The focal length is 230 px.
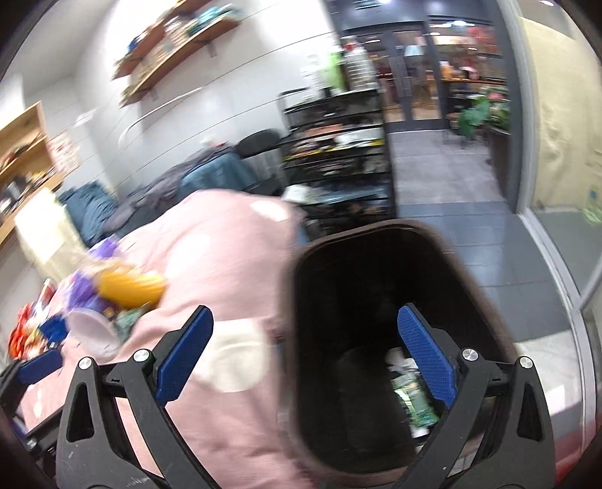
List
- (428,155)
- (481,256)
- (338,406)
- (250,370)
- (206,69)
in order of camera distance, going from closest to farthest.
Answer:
(250,370), (338,406), (481,256), (206,69), (428,155)

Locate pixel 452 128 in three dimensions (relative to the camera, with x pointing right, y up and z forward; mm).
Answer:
(2434, 1905, 2914)

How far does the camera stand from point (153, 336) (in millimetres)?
165

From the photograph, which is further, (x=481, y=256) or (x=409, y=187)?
(x=409, y=187)

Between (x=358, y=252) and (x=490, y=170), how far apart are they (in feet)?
8.24

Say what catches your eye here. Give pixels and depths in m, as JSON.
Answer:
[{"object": "black bin", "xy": [376, 301], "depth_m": 0.388}]

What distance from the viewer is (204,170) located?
1057 millimetres

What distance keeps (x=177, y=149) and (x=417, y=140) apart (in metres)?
3.20

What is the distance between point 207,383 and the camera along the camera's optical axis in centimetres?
13.8

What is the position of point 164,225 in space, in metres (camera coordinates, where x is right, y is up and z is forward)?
(-0.285, 0.036, 0.406)

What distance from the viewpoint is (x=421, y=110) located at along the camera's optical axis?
127.94 inches

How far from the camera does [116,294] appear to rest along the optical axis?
0.21 metres

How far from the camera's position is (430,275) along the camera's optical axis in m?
0.29

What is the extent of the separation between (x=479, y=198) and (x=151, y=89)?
2823 mm

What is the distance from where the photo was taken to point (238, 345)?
0.548 ft

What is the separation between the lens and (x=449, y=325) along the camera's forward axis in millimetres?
250

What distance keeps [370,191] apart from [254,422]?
2.436ft

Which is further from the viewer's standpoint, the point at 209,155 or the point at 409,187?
the point at 409,187
